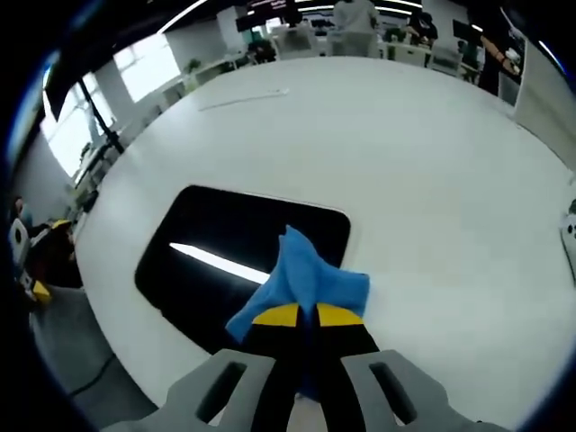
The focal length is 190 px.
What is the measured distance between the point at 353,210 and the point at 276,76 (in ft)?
1.902

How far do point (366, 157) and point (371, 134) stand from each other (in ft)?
0.177

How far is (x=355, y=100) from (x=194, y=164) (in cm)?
31.7

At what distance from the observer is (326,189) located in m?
0.192

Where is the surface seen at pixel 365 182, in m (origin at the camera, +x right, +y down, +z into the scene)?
(0.071, -0.040, 0.189)

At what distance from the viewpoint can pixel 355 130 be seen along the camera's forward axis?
0.243 m

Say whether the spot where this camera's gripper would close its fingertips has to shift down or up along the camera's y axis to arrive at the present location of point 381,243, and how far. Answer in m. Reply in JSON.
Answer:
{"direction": "up", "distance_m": 0.036}

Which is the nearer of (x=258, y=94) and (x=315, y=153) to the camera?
(x=315, y=153)

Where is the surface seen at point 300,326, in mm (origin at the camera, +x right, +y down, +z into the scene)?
(1, 53, 85)

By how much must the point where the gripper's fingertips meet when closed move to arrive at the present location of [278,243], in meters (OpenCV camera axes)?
(-0.028, -0.035, 0.035)

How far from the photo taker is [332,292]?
112mm

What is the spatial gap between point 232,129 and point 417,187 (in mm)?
317

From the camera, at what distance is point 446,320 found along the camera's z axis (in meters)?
0.102

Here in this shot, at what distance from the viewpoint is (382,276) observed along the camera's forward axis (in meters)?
0.136

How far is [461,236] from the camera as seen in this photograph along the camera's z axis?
0.135m

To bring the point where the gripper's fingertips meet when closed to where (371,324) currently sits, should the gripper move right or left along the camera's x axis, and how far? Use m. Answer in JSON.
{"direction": "right", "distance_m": 0.043}

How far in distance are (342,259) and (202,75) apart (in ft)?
14.231

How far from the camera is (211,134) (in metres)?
0.323

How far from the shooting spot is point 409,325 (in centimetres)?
11.0

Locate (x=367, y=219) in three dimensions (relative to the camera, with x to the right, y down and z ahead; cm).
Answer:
(6.3, -0.1, 16.6)

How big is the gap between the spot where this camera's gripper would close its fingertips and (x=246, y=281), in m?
0.059

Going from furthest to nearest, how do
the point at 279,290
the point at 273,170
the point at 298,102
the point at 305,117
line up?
the point at 298,102 → the point at 305,117 → the point at 273,170 → the point at 279,290

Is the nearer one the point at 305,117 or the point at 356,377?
the point at 356,377

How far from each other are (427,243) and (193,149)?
386 mm

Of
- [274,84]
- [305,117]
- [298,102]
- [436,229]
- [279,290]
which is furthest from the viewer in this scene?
[274,84]

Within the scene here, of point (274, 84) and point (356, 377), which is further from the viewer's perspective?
point (274, 84)

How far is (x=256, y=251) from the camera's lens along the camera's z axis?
16.2cm
